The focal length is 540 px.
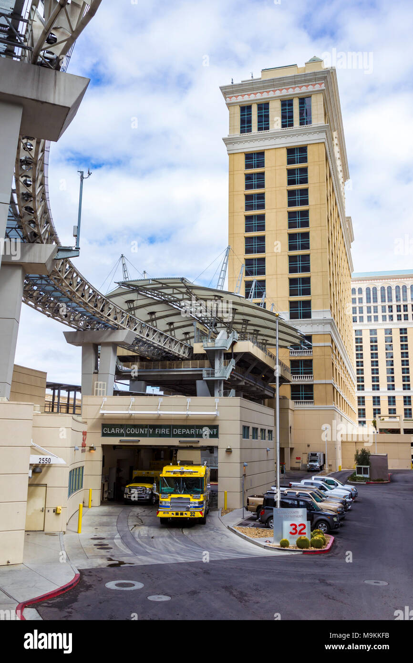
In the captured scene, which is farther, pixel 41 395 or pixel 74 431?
pixel 41 395

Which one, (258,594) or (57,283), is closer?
(258,594)

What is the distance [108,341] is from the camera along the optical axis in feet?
151

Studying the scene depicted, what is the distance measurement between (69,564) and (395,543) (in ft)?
47.0

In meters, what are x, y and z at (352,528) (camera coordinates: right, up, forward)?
(7.50, -10.12, 27.61)

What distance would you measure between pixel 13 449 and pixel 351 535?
1648 cm

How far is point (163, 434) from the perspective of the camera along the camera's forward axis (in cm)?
3331

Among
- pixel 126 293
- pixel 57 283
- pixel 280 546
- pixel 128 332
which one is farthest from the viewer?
pixel 126 293

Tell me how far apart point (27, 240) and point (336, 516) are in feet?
66.8

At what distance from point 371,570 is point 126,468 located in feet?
83.7

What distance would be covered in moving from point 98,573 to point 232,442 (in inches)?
651

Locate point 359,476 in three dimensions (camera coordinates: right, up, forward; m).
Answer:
(17.26, -16.34, 60.75)

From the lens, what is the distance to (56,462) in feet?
73.0

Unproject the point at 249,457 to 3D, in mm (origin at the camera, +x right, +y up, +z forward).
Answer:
(2862, -8334, 35688)

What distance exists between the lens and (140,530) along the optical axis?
24.9 metres

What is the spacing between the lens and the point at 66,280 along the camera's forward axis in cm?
3438

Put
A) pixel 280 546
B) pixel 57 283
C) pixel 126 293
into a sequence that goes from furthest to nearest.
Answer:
pixel 126 293 > pixel 57 283 > pixel 280 546

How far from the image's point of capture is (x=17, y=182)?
22.5m

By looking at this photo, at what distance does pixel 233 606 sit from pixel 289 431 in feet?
196

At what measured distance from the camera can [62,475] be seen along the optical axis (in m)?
23.8

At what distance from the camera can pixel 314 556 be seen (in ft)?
67.5

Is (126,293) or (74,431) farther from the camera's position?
(126,293)

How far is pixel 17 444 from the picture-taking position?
58.7 feet
